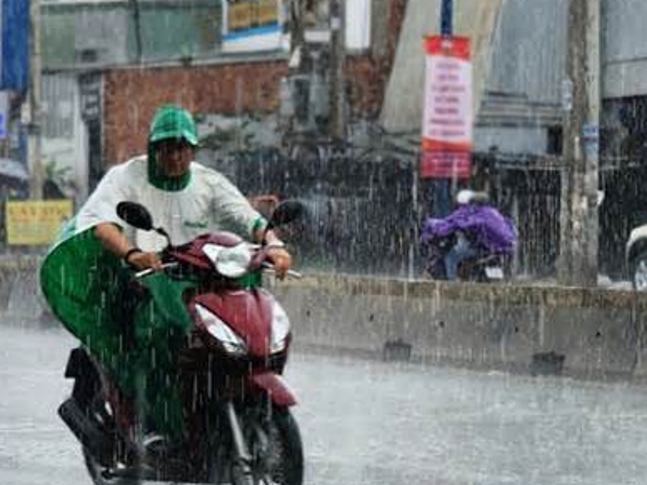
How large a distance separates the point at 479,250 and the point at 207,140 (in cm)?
2161

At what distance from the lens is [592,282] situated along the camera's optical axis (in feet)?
79.1

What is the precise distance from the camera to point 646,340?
16.6 m

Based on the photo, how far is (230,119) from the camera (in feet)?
160

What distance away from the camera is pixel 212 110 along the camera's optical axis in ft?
167

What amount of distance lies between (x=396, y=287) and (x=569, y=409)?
18.8ft

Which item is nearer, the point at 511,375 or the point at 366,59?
the point at 511,375

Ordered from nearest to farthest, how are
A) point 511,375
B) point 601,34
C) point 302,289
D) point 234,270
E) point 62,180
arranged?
point 234,270 → point 511,375 → point 302,289 → point 601,34 → point 62,180

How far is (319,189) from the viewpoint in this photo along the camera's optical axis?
41.5 meters

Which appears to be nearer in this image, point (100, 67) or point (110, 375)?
point (110, 375)

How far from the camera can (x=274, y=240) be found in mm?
8858

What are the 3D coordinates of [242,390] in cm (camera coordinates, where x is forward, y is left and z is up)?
(847, 30, -54)

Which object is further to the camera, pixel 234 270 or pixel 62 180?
pixel 62 180

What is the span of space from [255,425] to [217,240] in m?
0.72

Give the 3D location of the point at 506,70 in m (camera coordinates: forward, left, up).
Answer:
(41.47, -3.26, 3.07)

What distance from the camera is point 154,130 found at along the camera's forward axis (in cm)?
889

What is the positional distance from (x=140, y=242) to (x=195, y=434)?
33.3 inches

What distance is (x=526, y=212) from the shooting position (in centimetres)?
3948

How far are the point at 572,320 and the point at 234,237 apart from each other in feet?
30.3

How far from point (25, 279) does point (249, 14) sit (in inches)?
1100

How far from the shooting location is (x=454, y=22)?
42658mm

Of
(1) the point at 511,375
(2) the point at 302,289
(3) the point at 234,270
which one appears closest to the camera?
(3) the point at 234,270

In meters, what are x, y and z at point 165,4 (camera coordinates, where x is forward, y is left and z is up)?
(55.92, 3.81, 5.76)
